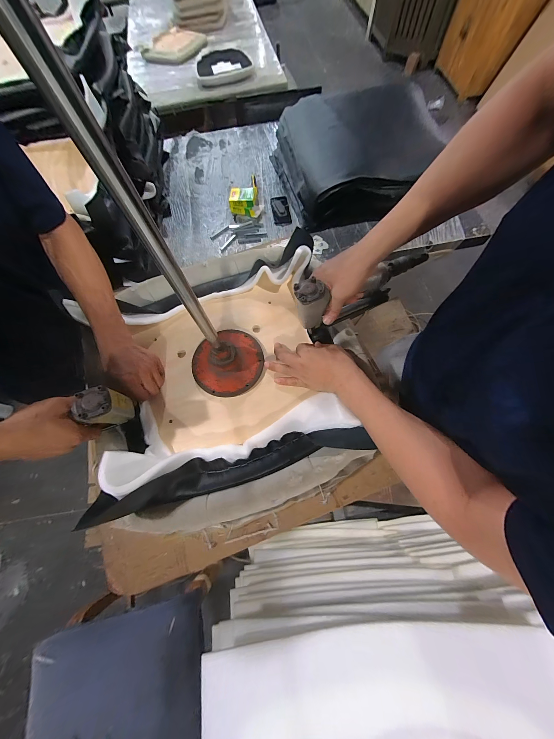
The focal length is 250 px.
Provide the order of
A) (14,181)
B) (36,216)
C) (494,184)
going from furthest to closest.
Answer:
1. (36,216)
2. (14,181)
3. (494,184)

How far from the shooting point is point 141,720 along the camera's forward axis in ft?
1.999

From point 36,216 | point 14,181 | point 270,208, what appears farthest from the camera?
point 270,208

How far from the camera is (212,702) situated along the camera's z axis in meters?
0.400

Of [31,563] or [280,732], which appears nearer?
[280,732]

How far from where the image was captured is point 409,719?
0.397 metres

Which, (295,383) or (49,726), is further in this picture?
(49,726)

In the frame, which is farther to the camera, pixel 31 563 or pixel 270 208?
pixel 31 563

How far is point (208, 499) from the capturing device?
1.368ft

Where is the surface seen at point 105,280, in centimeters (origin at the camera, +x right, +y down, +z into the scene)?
(-32.7, -17.0, 47.1)

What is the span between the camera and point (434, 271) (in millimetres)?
1609

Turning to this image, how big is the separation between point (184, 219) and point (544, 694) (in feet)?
5.411

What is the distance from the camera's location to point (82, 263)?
44.7 cm

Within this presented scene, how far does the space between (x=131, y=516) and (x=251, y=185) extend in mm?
1406

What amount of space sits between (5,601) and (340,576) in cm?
173.9

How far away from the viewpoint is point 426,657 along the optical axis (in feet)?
1.367

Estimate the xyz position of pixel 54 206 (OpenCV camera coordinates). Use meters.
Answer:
(-0.401, -0.295, 0.446)

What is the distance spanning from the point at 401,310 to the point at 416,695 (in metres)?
1.493

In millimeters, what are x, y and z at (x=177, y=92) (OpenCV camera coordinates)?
(-701, -1951, 1741)

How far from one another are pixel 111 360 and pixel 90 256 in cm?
20.1

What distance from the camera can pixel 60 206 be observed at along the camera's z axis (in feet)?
1.492

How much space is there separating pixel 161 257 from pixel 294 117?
4.295 ft

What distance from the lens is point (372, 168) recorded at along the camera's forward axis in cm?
91.3
